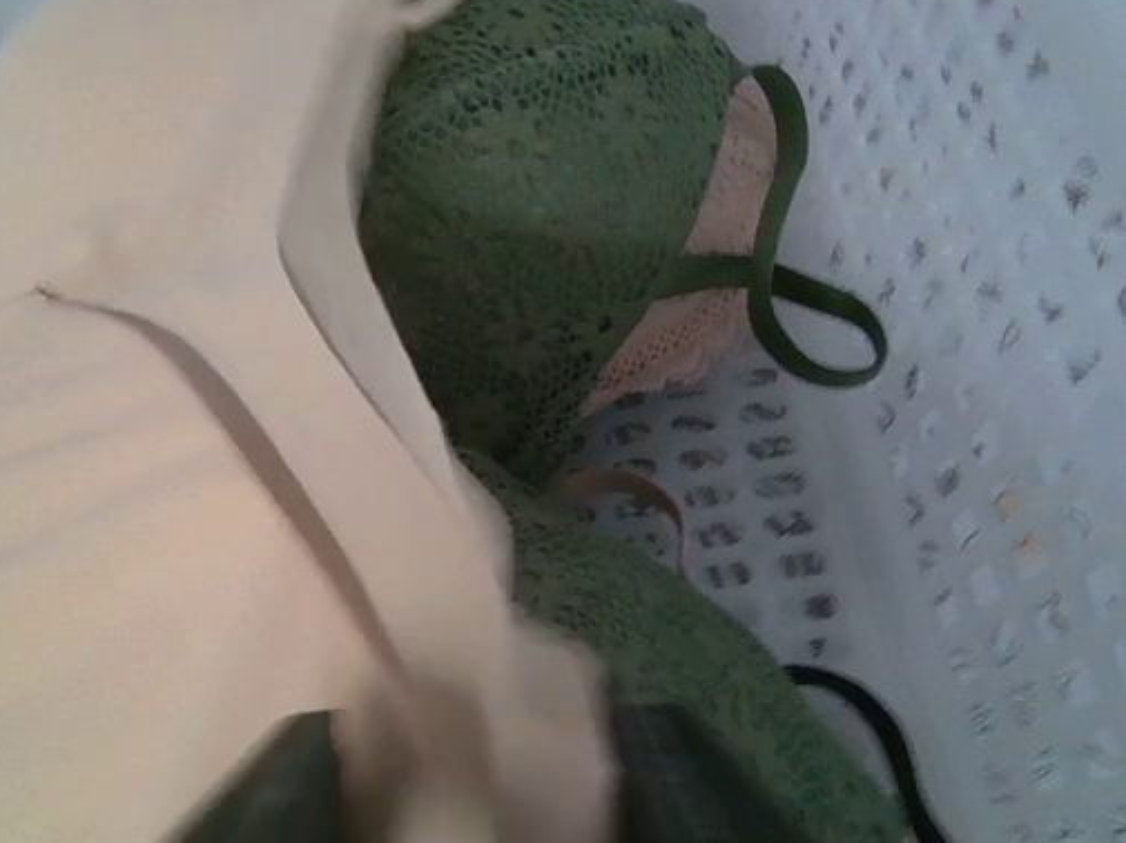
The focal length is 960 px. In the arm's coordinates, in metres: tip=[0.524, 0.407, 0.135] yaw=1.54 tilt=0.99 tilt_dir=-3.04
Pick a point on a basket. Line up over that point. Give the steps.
Basket: pixel (1057, 531)
Spot straight below the gripper: (493, 763)
Offset right in the picture ≈ 0.078 m
Offset up in the picture ≈ 0.042 m
Picture right, in the arm's axes = (cos(yaw), sin(yaw)) = (cos(1.54), sin(1.54)) = (0.031, 1.000)
Picture up, in the arm's axes = (-sin(yaw), cos(yaw)) = (-1.000, 0.031)
Move = offset right · picture right + offset up · picture up = 0.078 · (0.031, 1.000) + 0.042 · (-1.000, 0.031) = (-0.040, 0.079) m
Target = tip + move = (0.524, 0.407) + (-0.040, 0.079) = (0.484, 0.486) m
Distance to move = √((-0.040)² + 0.079²) = 0.089 m
Lined up to begin with (within 0.02 m)? 0.089 ≥ 0.02, so no
